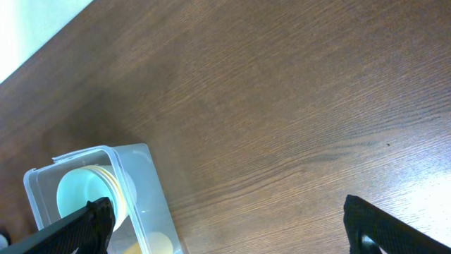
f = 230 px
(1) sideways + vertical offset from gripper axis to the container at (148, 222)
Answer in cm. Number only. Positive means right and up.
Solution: (-11.1, -19.5)
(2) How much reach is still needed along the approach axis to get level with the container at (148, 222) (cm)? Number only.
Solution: 17.2
